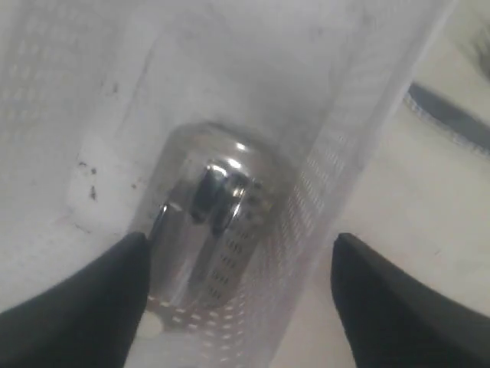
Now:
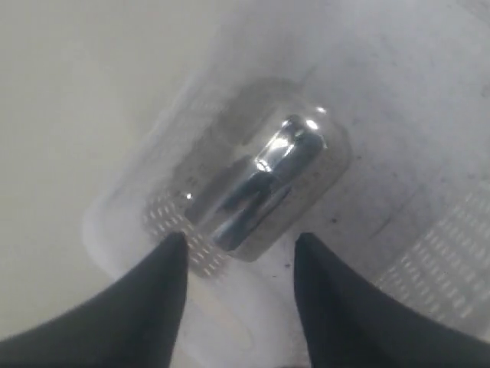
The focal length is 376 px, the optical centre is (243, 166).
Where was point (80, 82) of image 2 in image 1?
out of view
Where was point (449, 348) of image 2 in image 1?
on the gripper
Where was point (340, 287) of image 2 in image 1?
on the gripper
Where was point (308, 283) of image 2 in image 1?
on the gripper
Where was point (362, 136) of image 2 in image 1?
[243, 118]
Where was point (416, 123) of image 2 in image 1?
[286, 92]
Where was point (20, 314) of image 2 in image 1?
out of view
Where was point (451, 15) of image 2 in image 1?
out of view
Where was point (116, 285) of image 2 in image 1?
on the gripper
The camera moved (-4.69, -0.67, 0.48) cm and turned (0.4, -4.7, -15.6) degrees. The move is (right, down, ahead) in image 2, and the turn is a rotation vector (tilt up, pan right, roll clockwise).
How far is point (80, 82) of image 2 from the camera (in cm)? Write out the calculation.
Same point in image 1: out of view, so can't triangulate
Depth ≈ 28.1 cm
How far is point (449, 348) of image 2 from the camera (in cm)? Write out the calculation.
Same point in image 1: it moves with the camera, so can't triangulate
Depth ≈ 5.5 cm
